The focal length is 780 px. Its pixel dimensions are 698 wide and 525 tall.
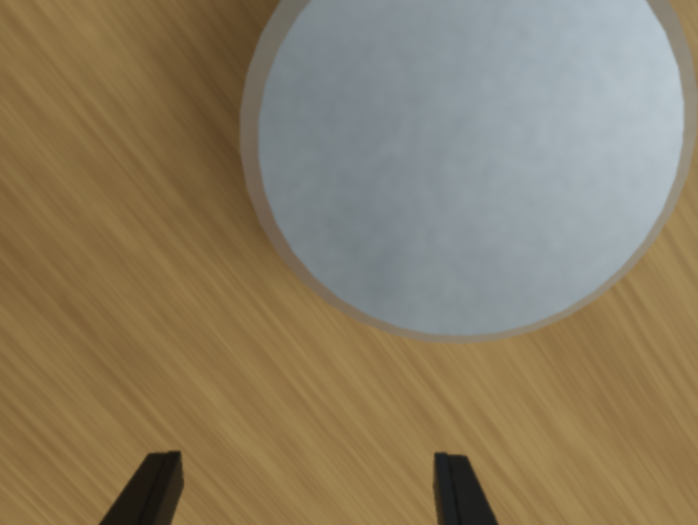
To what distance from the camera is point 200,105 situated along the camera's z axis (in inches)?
6.89

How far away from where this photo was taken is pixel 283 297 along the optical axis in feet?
0.634

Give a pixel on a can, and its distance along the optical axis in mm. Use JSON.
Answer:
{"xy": [468, 118], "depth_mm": 140}

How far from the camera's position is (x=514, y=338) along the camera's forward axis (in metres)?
0.197

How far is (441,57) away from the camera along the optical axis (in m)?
0.136

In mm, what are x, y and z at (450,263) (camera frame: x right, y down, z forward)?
(20, 0, 151)

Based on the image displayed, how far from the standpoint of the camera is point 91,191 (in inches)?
7.22

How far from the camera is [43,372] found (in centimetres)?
20.3

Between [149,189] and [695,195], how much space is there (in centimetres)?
12.7

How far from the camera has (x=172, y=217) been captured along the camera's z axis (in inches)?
7.31

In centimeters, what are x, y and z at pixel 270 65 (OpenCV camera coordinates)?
(-1.4, -3.5, 13.7)

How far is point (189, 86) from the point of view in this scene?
0.173 metres
